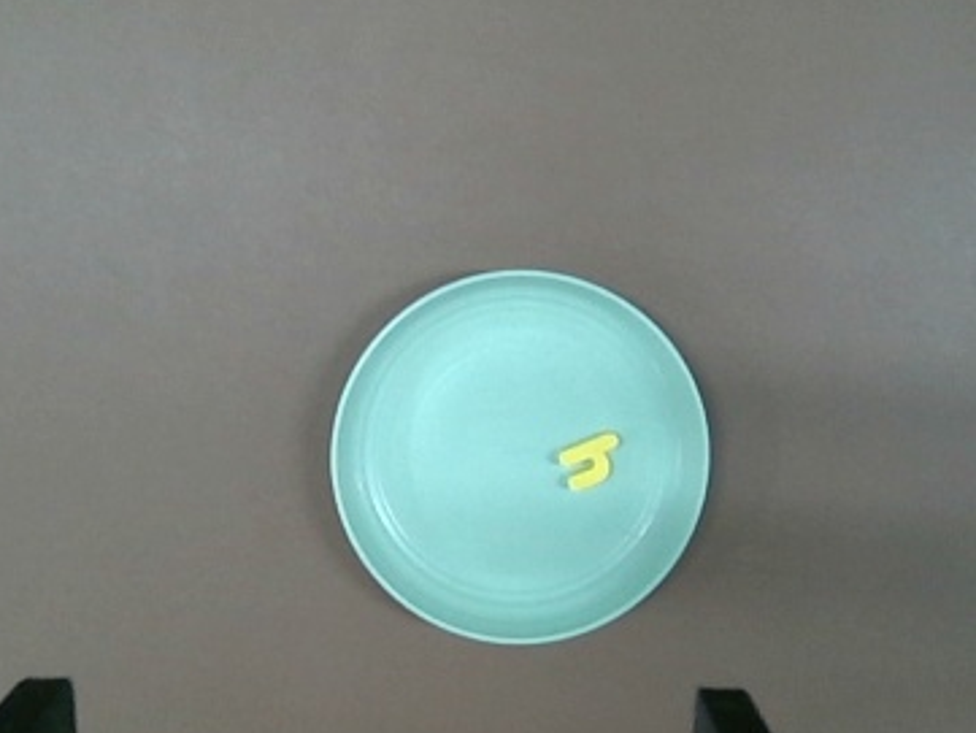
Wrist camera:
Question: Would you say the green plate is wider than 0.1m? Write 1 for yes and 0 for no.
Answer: 1

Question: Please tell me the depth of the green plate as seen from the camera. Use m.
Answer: The depth is 0.573m.

